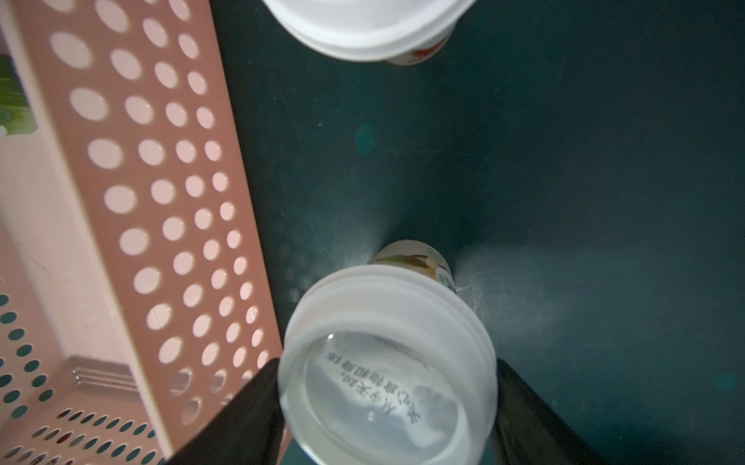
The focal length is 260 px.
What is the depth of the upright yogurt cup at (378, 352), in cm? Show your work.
Physical size ≈ 6.3 cm
Edge pixels: (282, 352), (495, 352)
Size in pixels = 495 - 282 = 213 px
Depth = focal length * physical size / size in pixels = 260 * 6.3 / 213 = 7.7 cm
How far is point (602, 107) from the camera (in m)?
0.113
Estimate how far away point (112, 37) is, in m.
0.087
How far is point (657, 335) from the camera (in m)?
0.130
